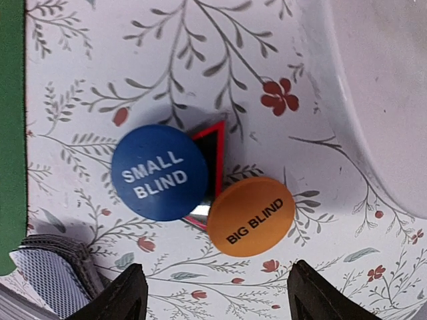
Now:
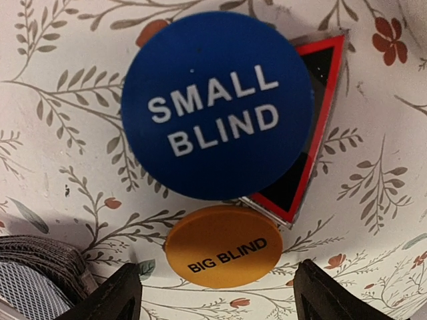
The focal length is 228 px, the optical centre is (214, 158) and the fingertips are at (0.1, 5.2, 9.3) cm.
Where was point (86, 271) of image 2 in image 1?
[88, 259]
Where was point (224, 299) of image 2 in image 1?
[186, 290]
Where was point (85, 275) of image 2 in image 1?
[87, 261]
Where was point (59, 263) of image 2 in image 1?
[70, 250]
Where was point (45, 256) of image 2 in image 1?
[61, 246]
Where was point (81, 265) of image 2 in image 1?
[85, 254]
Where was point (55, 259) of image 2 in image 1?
[68, 248]
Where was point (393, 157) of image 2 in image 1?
[299, 183]
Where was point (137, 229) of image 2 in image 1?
[121, 230]
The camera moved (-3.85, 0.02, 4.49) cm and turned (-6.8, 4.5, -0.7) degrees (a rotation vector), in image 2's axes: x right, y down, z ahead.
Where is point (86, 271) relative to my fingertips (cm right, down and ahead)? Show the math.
Match in image 1: (88, 259)
Lens distortion: too large to triangulate
Estimated depth: about 8.5 cm
Right of the camera: about -6.0 cm
Down from the camera: about 5.3 cm
From the fingertips = (right, down, depth) - fingertips = (-6.0, 5.3, 8.5) - (0.1, 5.2, 9.3) = (-6.1, 0.1, -0.8) cm
Between the fingers? no
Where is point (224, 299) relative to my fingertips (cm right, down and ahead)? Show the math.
Match in image 1: (186, 290)
Lens distortion: too large to triangulate
Estimated depth: about 10.7 cm
Right of the camera: about 0.5 cm
Down from the camera: about 7.6 cm
From the fingertips = (right, down, depth) - fingertips = (0.5, 7.6, 10.7) - (0.1, 5.2, 9.3) = (0.4, 2.4, 1.4) cm
Between the fingers? no
